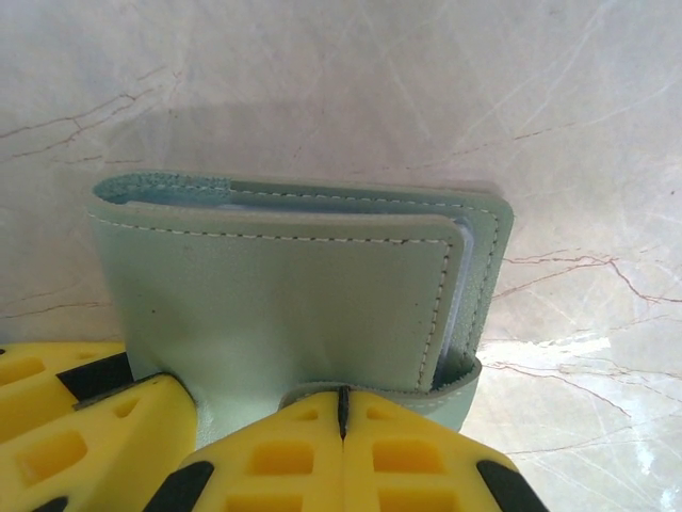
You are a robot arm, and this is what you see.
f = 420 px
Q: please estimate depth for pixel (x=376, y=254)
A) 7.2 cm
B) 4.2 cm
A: A
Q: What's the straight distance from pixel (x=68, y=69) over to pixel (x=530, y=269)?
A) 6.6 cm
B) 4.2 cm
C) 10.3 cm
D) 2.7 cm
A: C
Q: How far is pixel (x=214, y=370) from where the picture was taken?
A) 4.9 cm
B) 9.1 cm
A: B
